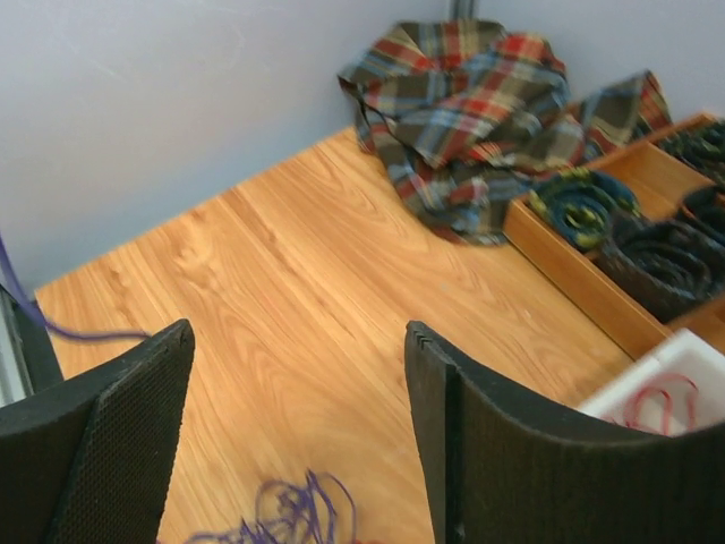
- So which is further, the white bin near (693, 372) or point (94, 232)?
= point (94, 232)
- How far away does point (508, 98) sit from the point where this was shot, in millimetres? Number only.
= 592
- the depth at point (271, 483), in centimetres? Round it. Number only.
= 38
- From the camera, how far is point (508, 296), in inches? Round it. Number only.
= 19
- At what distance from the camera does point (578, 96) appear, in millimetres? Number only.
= 667
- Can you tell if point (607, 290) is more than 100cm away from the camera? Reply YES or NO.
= NO
